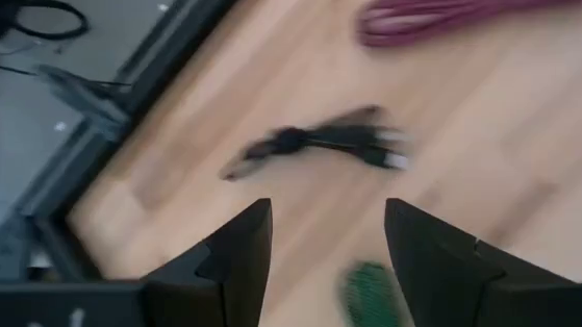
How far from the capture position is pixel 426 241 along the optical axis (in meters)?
0.08

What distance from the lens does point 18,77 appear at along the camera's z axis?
174.3 cm

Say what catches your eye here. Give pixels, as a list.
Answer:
- blurred black cable (323, 146)
- green cable (370, 292)

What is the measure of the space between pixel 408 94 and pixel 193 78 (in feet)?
0.56

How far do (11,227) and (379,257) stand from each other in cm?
30.0

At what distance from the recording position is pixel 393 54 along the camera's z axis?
0.23 m

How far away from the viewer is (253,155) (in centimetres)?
24.0

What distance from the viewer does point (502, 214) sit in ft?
0.62

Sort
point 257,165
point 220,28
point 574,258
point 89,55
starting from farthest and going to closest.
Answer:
point 89,55, point 220,28, point 257,165, point 574,258

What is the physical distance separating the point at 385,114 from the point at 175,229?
0.18 m

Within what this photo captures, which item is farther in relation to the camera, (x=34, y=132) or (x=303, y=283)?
(x=34, y=132)

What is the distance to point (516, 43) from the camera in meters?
0.20

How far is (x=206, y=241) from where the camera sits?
77 millimetres

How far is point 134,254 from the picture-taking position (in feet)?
0.88

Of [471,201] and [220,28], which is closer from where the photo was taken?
[471,201]

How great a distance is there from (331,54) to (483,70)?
3.94 inches

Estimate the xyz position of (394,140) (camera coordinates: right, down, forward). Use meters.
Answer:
(0.067, -0.015, 0.217)

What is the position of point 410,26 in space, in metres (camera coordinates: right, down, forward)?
(0.076, -0.087, 0.210)
